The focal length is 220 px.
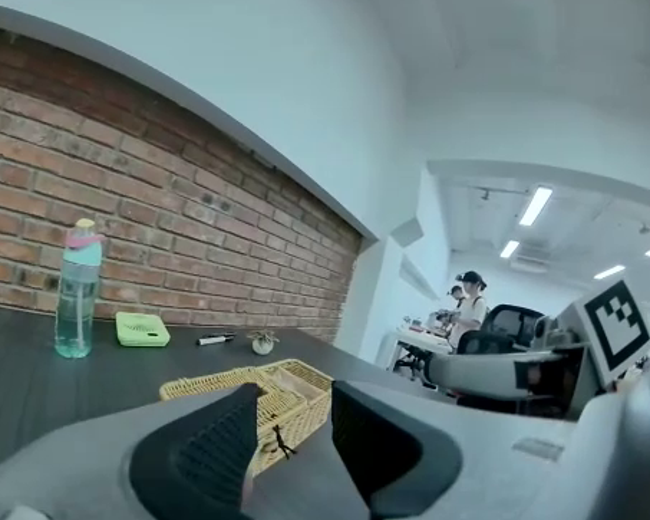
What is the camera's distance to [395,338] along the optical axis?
2.212 metres

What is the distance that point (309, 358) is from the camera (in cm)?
72.0

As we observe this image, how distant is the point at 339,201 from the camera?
1.057 m

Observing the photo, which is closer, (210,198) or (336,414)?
(336,414)

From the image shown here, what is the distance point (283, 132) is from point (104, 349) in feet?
2.743

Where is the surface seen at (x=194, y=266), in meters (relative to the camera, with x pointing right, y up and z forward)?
(-0.438, -0.017, 0.650)

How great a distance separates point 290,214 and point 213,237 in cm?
39.1

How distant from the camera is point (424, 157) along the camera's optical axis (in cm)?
157.3

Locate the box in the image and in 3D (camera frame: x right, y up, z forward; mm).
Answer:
(299, 385), at (-43, -225, 348)

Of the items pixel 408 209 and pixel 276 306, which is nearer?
pixel 276 306

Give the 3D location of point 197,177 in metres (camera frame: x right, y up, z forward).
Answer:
(-0.408, 0.277, 0.615)

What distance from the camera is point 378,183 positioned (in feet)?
4.582

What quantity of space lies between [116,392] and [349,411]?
41.6 cm

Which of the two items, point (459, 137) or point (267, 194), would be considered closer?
point (267, 194)

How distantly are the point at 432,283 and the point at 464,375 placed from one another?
3.998 metres

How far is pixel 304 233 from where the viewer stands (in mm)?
1084

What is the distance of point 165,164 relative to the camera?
20.67 inches

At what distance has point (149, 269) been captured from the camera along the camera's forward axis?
53.0cm
